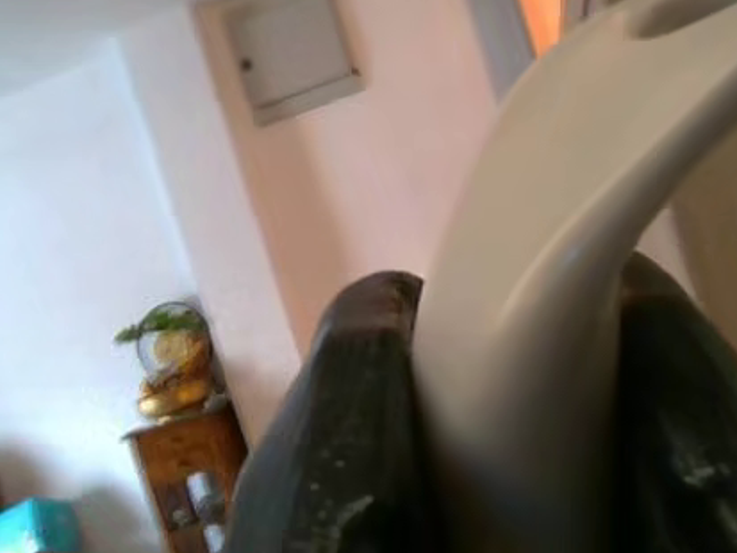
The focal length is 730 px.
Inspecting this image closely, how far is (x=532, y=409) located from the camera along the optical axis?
5.9 centimetres

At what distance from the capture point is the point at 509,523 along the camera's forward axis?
2.50 inches

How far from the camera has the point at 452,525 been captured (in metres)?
0.066

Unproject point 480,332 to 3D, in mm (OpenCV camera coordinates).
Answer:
(9, 5, 59)

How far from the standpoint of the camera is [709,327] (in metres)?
0.066

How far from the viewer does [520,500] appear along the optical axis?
0.205 feet

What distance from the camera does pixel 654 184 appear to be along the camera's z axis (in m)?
0.055

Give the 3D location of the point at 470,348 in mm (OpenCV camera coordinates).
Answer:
(9, 6, 60)

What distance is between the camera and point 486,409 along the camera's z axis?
60mm

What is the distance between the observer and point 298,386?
0.219 feet

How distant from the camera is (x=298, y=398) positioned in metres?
0.065

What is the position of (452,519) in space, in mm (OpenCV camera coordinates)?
(8, 23, 66)
